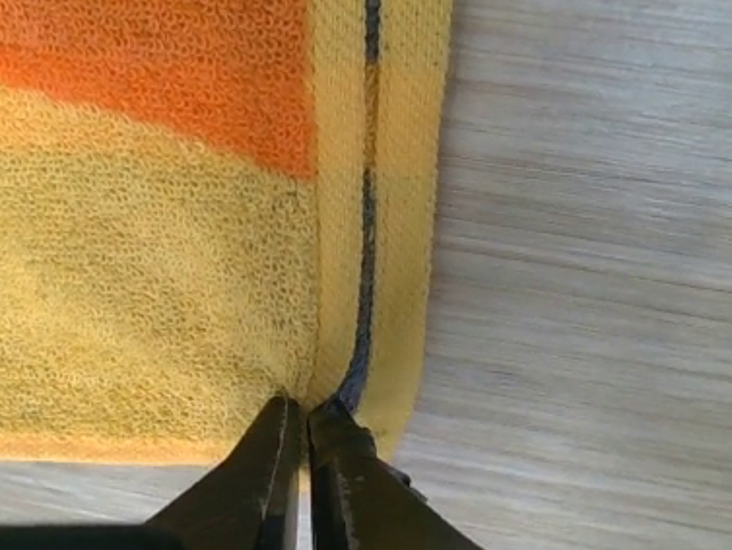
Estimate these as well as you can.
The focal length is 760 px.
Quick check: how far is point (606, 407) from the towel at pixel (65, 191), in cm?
10.7
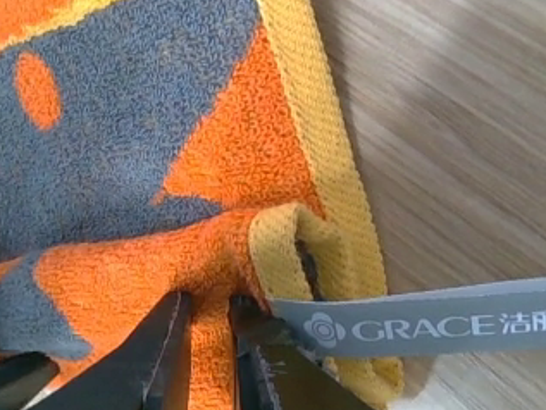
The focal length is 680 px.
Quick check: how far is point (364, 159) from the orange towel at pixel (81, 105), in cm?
7.2
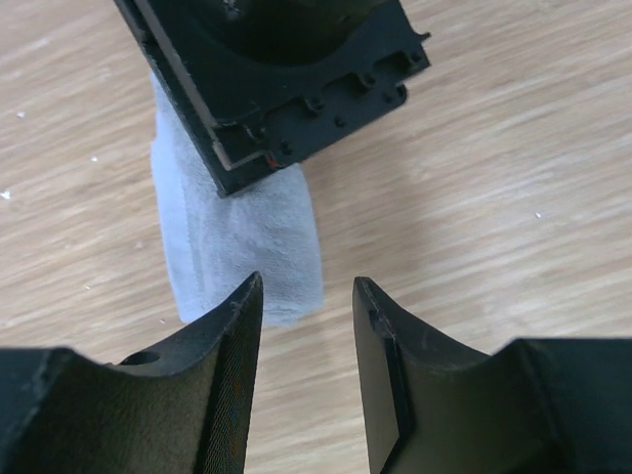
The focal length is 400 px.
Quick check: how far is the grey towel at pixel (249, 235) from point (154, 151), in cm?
9.0
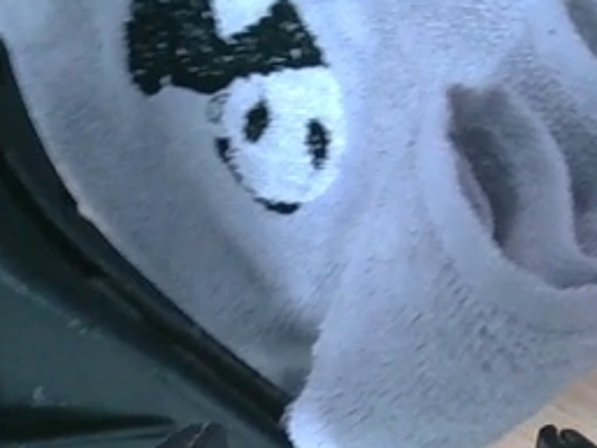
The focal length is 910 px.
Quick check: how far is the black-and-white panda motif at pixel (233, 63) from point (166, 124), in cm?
2.8
